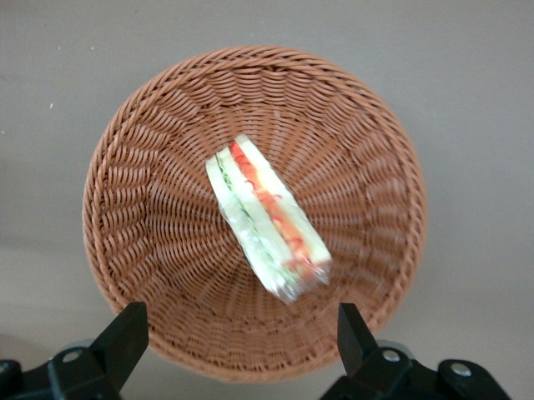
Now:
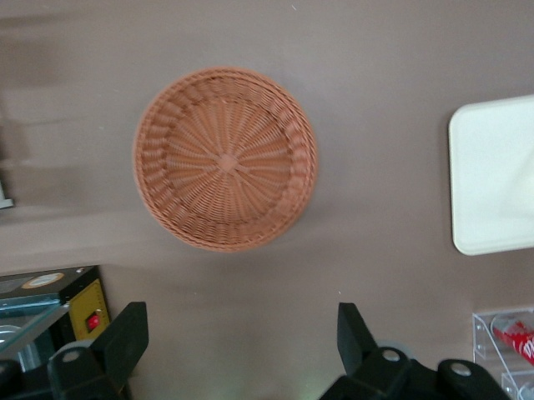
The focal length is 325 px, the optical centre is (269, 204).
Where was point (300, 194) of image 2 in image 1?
[375, 309]
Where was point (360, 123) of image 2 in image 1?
[487, 204]
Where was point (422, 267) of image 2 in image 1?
out of view
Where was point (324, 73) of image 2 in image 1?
[452, 109]
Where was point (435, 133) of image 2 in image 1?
out of view
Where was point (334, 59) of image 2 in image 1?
[475, 90]
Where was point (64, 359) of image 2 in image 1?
on the gripper
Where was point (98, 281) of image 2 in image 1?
out of view
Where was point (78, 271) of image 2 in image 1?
out of view
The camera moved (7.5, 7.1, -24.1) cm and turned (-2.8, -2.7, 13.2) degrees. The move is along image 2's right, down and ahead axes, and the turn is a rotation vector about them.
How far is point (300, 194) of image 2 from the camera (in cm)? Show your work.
Same point in image 1: (375, 309)
Lens distortion: small
Corrected for the turn = (375, 309) rotated by (2.8, 2.7, -13.2) degrees = (410, 265)
Disparity in x = 410 - 300 = 110 px
Pixels from centre = 410 - 269 = 141 px
Depth = (focal length * move right - pixels from centre * move ahead) / disparity = (325 * 7.5 - 141 * (-24.1)) / 110 = (2437.5 - (-3398.1)) / 110 = 5835.6 / 110 = 53.1 cm
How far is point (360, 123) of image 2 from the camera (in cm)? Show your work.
Same point in image 1: (487, 204)
Lens distortion: small
Corrected for the turn = (487, 204) rotated by (2.8, 2.7, -13.2) degrees = (503, 134)
Disparity in x = 503 - 360 = 143 px
Pixels from centre = 503 - 269 = 234 px
Depth = (focal length * move right - pixels from centre * move ahead) / disparity = (325 * 7.5 - 234 * (-24.1)) / 143 = (2437.5 - (-5639.4)) / 143 = 8076.9 / 143 = 56.5 cm
